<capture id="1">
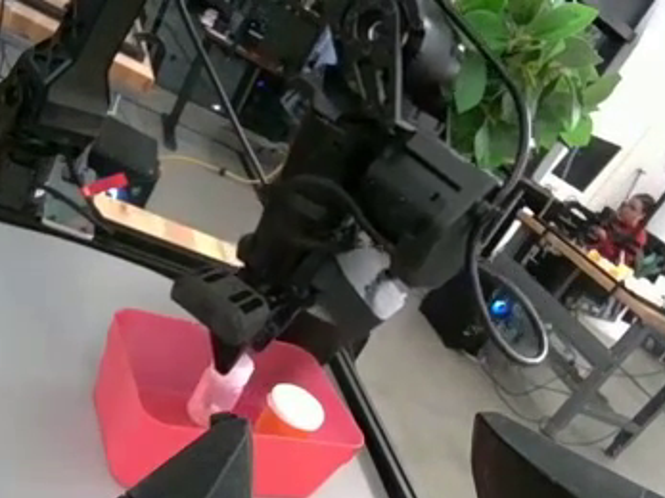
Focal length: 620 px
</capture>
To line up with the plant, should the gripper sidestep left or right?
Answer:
Right
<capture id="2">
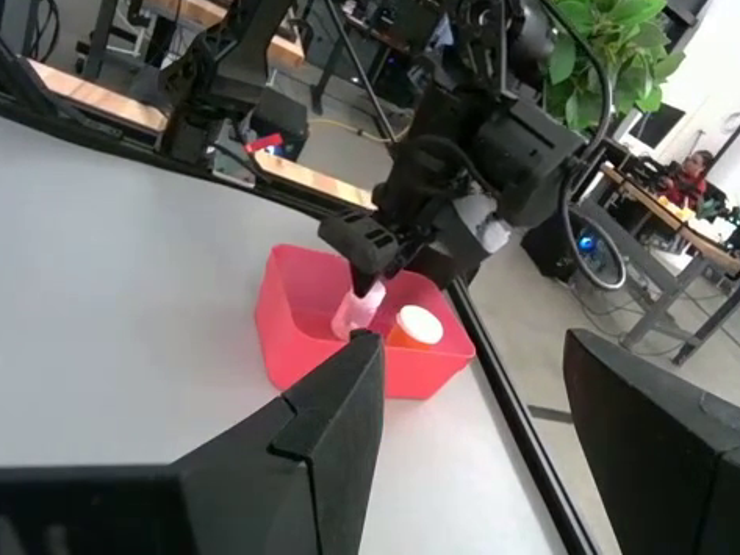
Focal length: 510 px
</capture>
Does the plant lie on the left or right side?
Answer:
Right
